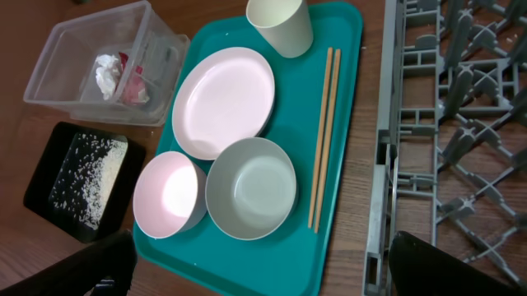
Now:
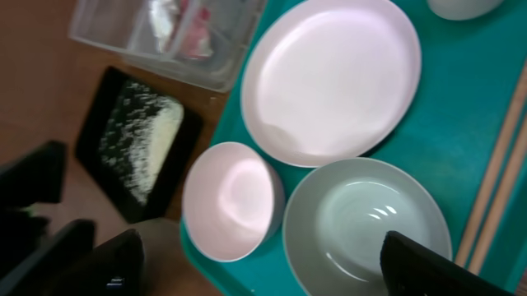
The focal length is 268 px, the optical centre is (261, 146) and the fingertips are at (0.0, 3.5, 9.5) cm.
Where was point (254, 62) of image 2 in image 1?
[179, 99]
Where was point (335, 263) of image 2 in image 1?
[245, 218]
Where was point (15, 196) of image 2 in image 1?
out of view
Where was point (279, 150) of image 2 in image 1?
[202, 154]
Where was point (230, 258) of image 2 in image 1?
[167, 234]
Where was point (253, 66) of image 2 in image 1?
[179, 101]
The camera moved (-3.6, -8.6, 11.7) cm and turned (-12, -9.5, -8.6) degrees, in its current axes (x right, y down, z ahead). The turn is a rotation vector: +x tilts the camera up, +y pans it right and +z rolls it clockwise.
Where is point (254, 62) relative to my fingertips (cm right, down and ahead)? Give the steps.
Match in image 1: (179, 99)
Lens distortion: small
With the camera's turn undone = (179, 99) rotated by (12, 9.5, 8.6) degrees = (234, 32)
Shift in y = 32 − 62 = -30 px
Pixels from centre = 32 − 146 = -114 px
Depth = (focal length × move down − pixels from centre × move ahead) / shift = (268 × (-8.6) − (-114) × 11.7) / (-30) = (-2304.8 − (-1333.8)) / (-30) = -971 / (-30) = 32.4 cm
Right of the camera = (x − centre x) × depth / focal length = (254 − 261) × 32.4 / 268 = -0.8 cm
Down from the camera = (y − centre y) × depth / focal length = (62 − 146) × 32.4 / 268 = -10.2 cm
From the fingertips = (right, down, depth) − fingertips = (-0.8, -10.2, 32.4) − (0.0, 3.5, 9.5) = (-0.8, -13.7, 22.9) cm
If I closed now, would that point be between the fingertips? no
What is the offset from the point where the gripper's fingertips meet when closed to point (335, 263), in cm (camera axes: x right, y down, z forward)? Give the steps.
Match in image 1: (245, 218)
Lens distortion: small
With the camera's turn undone = (245, 218) rotated by (12, 9.5, 8.6) degrees = (283, 161)
Shift in y = 161 − 263 = -102 px
Pixels from centre = 161 − 146 = 15 px
Depth = (focal length × move down − pixels from centre × move ahead) / shift = (268 × (-8.6) − 15 × 11.7) / (-102) = (-2304.8 − 175.5) / (-102) = -2480.3 / (-102) = 24.3 cm
Right of the camera = (x − centre x) × depth / focal length = (335 − 261) × 24.3 / 268 = 6.7 cm
Down from the camera = (y − centre y) × depth / focal length = (263 − 146) × 24.3 / 268 = 10.6 cm
From the fingertips = (right, down, depth) − fingertips = (6.7, 10.6, 24.3) − (0.0, 3.5, 9.5) = (6.7, 7.1, 14.8) cm
If I closed now, would that point be between the fingertips? no
